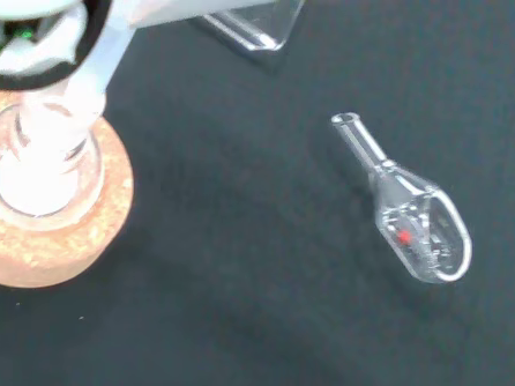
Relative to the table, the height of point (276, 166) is 0 inches.
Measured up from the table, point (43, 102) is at 4 inches.
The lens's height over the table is 11 inches.
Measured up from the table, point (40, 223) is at 1 inch.
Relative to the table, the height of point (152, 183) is 0 inches.
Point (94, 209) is 1 inch above the table.
